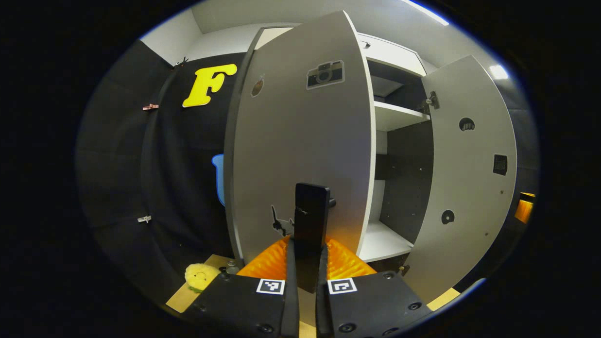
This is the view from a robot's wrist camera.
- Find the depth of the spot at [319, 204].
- 11.0 centimetres
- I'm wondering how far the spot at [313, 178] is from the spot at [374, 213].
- 59.6 centimetres
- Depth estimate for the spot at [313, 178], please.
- 15.5 centimetres
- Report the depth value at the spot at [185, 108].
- 60.8 centimetres
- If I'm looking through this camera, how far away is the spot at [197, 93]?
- 61.3 centimetres
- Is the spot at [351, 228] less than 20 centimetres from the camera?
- Yes
